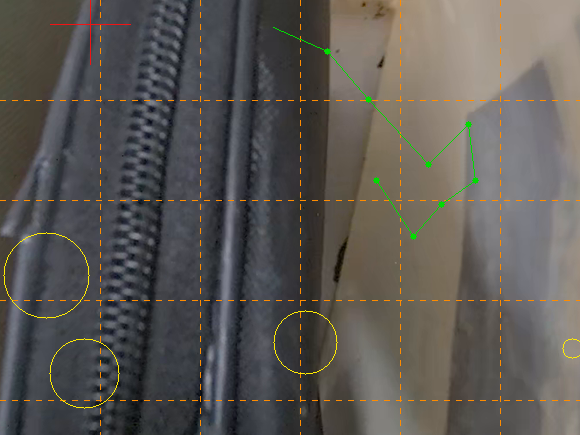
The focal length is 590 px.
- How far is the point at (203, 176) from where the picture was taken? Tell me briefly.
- 7.2 cm.
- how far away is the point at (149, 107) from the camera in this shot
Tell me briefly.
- About 7.1 cm from the camera.
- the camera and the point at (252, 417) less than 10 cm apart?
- Yes
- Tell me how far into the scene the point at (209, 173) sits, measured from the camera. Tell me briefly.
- Around 7.2 cm.
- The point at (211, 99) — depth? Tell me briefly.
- The camera is 7.4 cm from the point at (211, 99).
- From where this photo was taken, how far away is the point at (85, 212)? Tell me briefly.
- The point at (85, 212) sits about 6.7 cm away.
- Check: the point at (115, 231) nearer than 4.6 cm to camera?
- No
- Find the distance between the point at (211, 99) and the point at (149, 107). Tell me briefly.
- Estimated: 0.8 cm.
